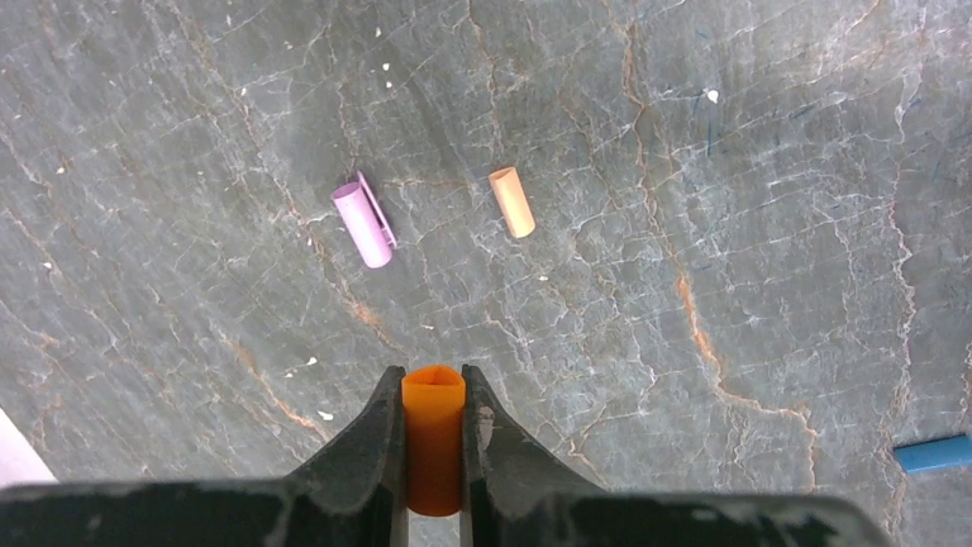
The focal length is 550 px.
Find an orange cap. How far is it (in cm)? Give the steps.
Pixel: (433, 386)
Opposite edges: (433, 366), (433, 515)
Apparent size = 515 - 366 = 149 px
True size ≈ 3.3 cm
Depth = focal length × true size / apparent size = 550 × 3.3 / 149 = 12.2 cm
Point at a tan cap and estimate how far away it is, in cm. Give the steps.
Pixel: (504, 180)
Opposite edges: (500, 169), (525, 236)
Apparent size = √((525 - 500)² + (236 - 169)²) = 72 px
True size ≈ 3.2 cm
Depth = focal length × true size / apparent size = 550 × 3.2 / 72 = 24.4 cm
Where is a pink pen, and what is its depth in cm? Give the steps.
Pixel: (355, 201)
Opposite edges: (347, 184), (385, 264)
Apparent size = √((385 - 347)² + (264 - 184)²) = 89 px
True size ≈ 4.1 cm
Depth = focal length × true size / apparent size = 550 × 4.1 / 89 = 25.3 cm
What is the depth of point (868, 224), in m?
0.221
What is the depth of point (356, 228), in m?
0.256
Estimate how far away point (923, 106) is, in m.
0.195
